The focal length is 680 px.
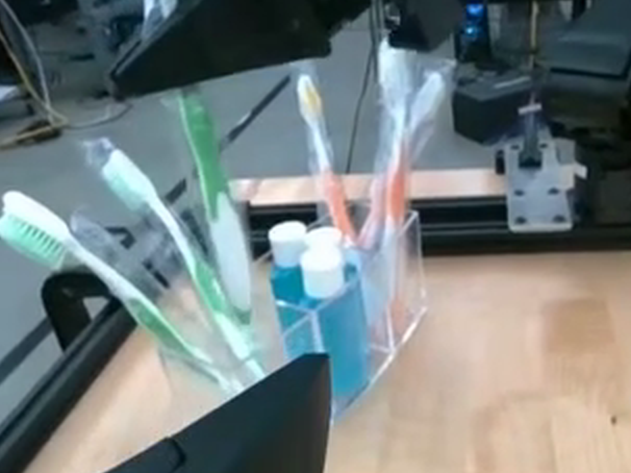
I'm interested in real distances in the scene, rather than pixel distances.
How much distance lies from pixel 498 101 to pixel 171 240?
2.688m

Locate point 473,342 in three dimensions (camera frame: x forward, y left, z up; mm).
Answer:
(433, -105, -70)

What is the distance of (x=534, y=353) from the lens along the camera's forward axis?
16.24 inches

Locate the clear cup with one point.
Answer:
[355,326]

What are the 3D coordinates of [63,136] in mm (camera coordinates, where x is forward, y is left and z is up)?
(3989, 1364, 548)

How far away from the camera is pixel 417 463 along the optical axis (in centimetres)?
35.2

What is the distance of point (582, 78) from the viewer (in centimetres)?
46.2

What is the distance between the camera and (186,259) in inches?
13.72

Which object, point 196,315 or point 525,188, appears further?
point 525,188

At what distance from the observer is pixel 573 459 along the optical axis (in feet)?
1.090

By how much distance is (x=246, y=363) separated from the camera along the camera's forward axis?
1.141 ft

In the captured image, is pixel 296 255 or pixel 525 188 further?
pixel 525 188

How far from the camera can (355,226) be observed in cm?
43.8

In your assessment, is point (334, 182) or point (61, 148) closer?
point (334, 182)

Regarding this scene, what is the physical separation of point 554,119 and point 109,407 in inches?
14.43

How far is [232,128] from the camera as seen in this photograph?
358.7 cm

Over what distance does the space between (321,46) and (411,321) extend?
23.8cm

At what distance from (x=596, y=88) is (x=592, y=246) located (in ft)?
0.407
